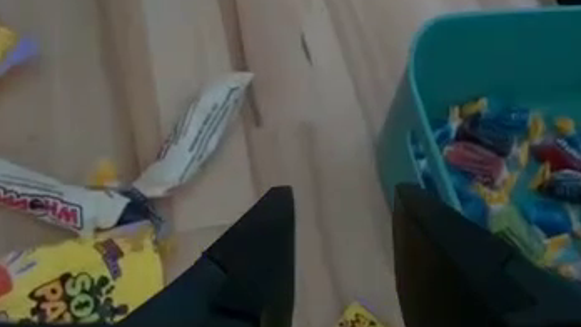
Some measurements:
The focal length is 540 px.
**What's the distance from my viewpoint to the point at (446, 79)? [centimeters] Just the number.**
29.0

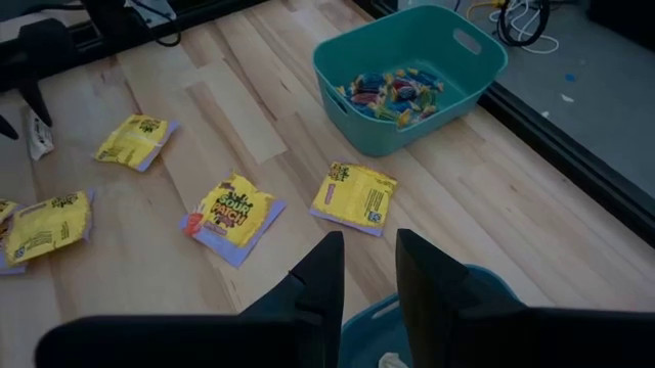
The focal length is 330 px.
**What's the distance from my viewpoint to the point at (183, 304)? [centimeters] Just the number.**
31.0

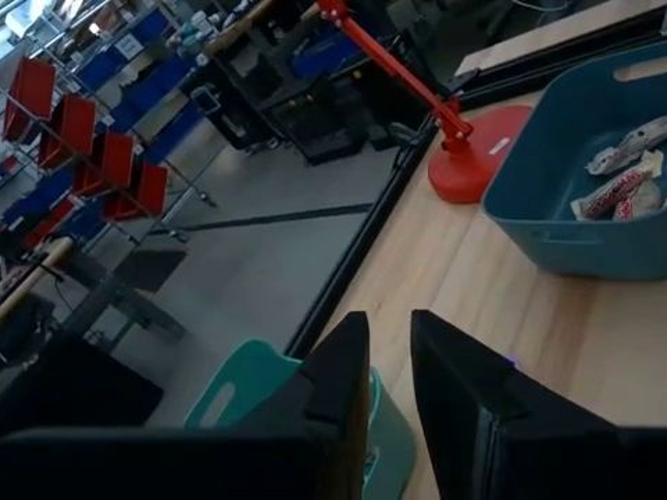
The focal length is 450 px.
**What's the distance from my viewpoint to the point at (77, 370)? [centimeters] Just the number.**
209.9

